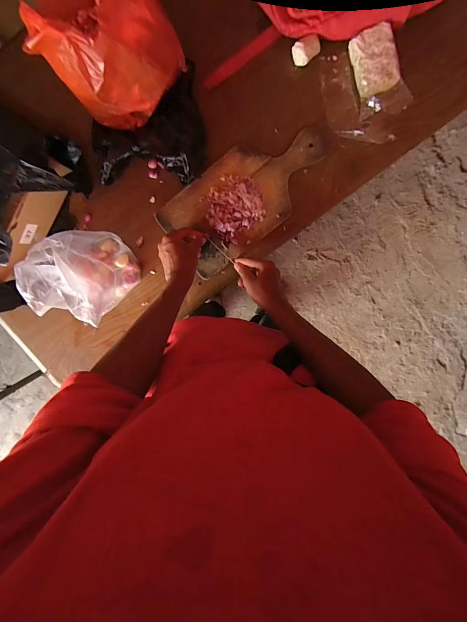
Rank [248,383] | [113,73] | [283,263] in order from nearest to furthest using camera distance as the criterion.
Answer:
1. [248,383]
2. [113,73]
3. [283,263]

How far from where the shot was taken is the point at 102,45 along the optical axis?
1.400 feet

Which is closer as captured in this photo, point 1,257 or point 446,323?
point 1,257

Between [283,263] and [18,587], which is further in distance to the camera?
[283,263]

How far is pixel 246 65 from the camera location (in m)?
0.569

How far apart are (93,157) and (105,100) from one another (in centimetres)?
12.8

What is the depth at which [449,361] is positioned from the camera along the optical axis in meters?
1.386

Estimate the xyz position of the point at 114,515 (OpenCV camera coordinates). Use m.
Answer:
(-0.067, 0.114, 0.170)

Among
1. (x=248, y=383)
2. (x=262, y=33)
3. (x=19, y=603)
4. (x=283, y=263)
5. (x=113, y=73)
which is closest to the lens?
(x=19, y=603)

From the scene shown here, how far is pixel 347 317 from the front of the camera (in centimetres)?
137.4

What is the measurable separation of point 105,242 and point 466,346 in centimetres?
157.3

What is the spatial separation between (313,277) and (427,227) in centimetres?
52.6

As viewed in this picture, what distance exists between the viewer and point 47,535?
0.151m

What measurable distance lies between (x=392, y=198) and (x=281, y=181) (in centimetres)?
93.6

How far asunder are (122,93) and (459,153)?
1390 mm

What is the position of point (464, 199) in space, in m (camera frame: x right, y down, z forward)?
(0.978, -0.471, 1.286)

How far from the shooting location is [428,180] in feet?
4.184

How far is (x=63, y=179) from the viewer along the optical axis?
0.515 m

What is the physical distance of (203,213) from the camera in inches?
23.58

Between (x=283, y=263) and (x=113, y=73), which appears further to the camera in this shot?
(x=283, y=263)

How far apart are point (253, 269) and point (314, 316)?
0.875 metres

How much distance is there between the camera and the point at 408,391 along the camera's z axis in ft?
4.650

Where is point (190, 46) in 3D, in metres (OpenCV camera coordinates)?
(-0.082, -0.509, 0.583)
